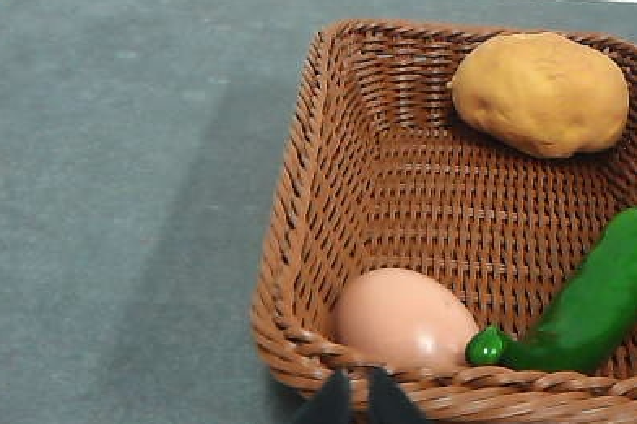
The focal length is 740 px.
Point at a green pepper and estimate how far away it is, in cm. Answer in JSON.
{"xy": [616, 280], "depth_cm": 27.8}
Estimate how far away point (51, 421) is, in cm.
25.5
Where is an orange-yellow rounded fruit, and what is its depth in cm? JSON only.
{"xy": [545, 93], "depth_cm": 37.4}
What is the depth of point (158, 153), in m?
0.411
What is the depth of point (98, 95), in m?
0.467
